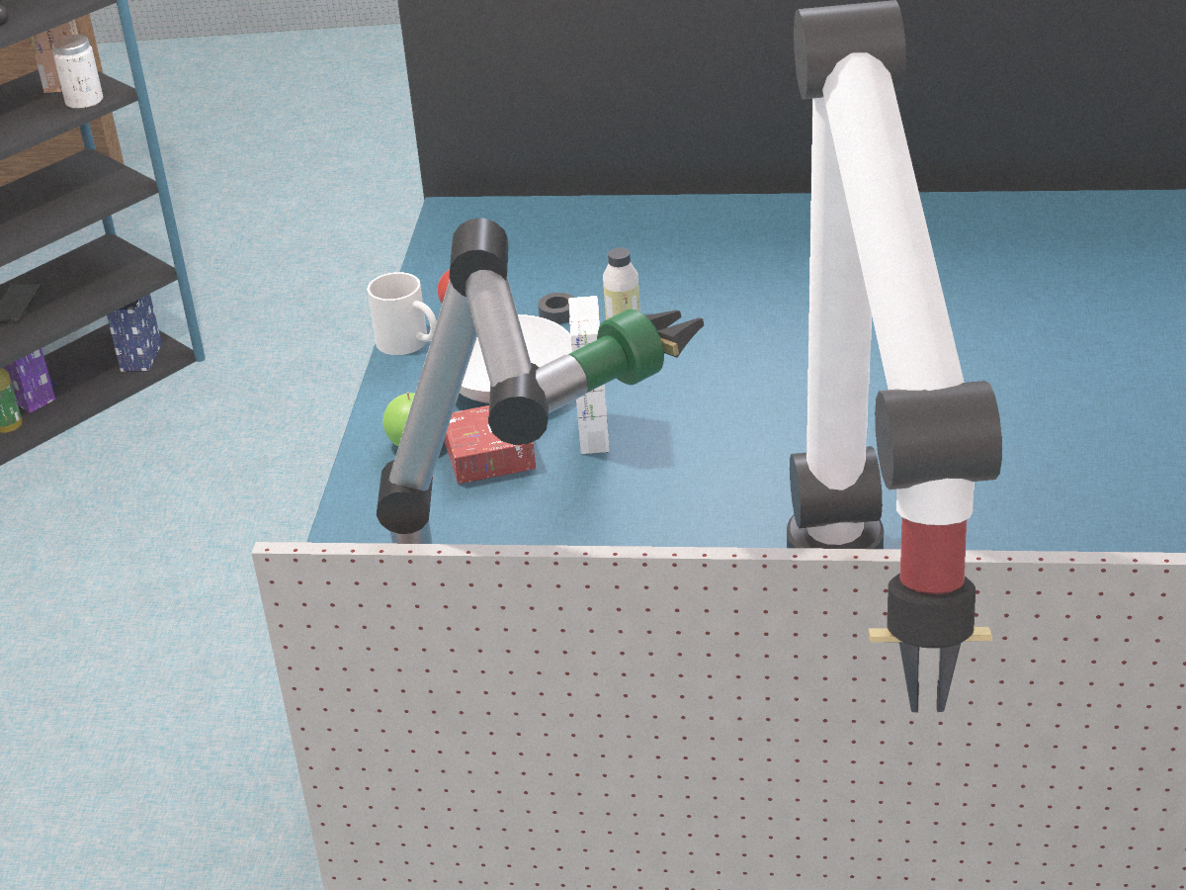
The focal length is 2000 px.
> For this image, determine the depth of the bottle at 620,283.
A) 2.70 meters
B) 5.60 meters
A
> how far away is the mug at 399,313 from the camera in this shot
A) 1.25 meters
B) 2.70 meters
B
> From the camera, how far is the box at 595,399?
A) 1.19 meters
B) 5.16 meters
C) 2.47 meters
C
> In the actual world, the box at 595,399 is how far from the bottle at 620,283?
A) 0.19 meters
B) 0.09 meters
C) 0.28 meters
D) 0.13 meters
C
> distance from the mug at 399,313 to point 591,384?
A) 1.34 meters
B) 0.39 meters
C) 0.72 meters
C
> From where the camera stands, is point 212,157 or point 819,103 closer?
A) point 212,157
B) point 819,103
B
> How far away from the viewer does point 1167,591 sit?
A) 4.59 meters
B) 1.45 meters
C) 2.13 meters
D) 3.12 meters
C
